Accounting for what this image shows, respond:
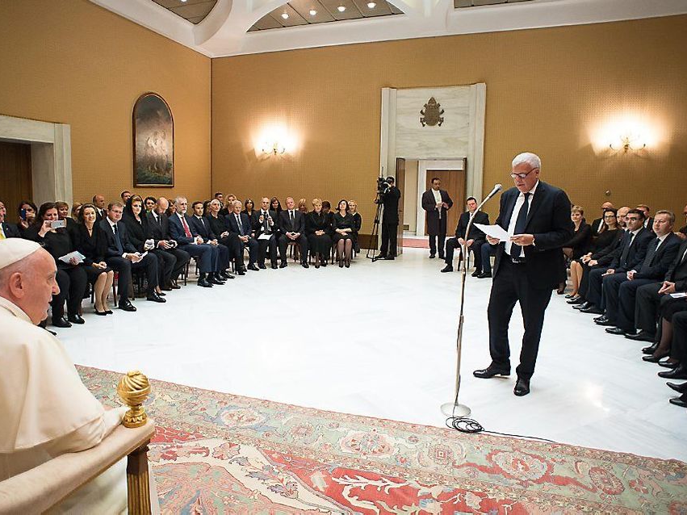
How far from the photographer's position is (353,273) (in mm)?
10469

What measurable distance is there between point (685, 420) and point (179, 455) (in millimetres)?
3543

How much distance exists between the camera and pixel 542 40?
1192 cm

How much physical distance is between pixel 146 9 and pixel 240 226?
5.51m

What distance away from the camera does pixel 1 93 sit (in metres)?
8.44

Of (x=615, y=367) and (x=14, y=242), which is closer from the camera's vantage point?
(x=14, y=242)

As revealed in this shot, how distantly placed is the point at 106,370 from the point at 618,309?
5794 millimetres

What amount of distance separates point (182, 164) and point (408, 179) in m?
8.92

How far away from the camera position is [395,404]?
3942 mm

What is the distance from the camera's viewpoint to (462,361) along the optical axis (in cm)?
508

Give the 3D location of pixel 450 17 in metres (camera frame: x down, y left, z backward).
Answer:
(-5.66, -2.52, -12.24)

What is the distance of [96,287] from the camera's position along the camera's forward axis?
654 centimetres

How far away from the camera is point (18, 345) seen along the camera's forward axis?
1.44 m

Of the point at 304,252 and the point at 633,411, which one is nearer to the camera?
the point at 633,411

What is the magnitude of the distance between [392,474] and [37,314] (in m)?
2.04

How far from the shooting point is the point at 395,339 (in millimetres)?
5748

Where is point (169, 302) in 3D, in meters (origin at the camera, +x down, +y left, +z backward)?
(0.66, 2.55, -7.39)

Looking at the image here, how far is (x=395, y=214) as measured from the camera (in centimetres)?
1279

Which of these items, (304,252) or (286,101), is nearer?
(304,252)

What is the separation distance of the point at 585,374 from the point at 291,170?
34.5 ft

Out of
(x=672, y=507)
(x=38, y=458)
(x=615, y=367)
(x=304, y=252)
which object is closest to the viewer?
(x=38, y=458)

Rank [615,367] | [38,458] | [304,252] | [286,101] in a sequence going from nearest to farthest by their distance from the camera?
[38,458] → [615,367] → [304,252] → [286,101]

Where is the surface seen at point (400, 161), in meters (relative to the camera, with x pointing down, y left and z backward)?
(-2.50, -1.46, -13.50)
